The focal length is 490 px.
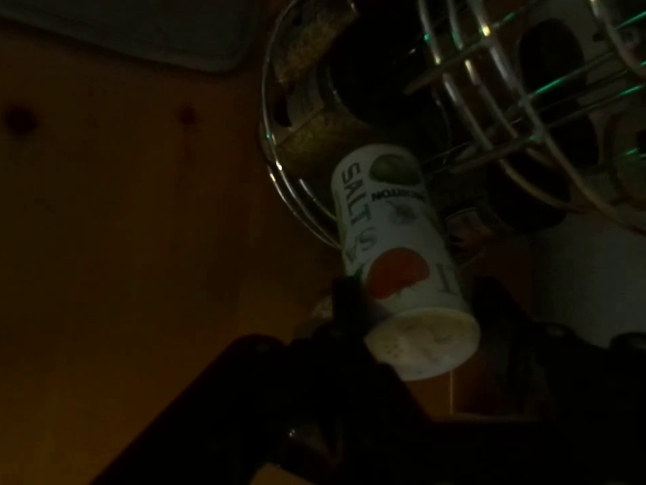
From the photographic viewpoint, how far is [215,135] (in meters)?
0.271

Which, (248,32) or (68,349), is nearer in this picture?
(68,349)

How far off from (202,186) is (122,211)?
0.140ft

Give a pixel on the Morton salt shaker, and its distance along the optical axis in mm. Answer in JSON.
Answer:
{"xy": [396, 221], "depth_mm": 172}

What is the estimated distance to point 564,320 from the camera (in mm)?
380

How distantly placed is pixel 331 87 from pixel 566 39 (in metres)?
0.163

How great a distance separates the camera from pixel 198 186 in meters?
0.262

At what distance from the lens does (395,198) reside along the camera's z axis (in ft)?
0.591

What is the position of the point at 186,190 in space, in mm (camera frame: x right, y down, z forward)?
(-71, -27, 258)

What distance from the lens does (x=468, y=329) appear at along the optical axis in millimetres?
152

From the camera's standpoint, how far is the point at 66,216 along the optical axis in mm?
228

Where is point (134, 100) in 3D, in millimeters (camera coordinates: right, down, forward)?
(-96, -72, 252)

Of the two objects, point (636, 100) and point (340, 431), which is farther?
point (636, 100)

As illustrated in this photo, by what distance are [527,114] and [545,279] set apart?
0.292m

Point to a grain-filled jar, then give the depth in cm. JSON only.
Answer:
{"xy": [311, 50], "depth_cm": 22.2}

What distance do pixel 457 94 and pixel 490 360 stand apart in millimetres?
85

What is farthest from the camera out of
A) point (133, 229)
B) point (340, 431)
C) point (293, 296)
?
point (293, 296)

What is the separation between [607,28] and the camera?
6.12 inches

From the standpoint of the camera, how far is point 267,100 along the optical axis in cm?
23.9
